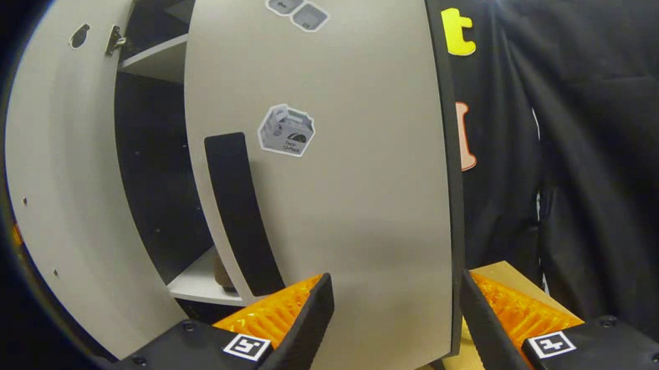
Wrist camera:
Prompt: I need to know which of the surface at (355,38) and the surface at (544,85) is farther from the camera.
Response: The surface at (544,85) is farther.

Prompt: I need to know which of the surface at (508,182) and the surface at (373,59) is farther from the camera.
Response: The surface at (508,182) is farther.

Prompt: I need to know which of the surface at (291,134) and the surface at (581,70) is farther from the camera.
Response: The surface at (581,70) is farther.

